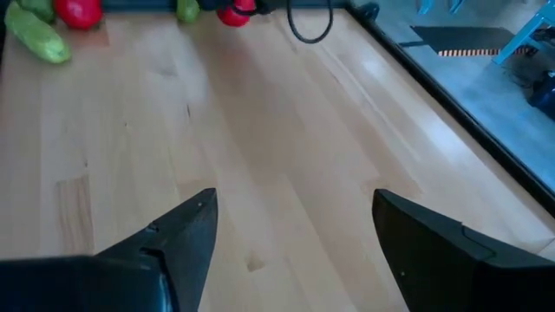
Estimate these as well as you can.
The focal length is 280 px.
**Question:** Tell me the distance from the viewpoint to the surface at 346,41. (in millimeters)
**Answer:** About 651 mm

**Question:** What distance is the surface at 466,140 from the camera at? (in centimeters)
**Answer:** About 51.2 cm

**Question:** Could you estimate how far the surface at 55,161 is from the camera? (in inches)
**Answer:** About 13.3 in

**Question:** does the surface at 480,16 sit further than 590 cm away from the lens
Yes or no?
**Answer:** No

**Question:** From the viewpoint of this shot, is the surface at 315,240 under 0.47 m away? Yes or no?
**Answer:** Yes

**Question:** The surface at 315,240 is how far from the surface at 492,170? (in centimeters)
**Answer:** About 35.8 cm

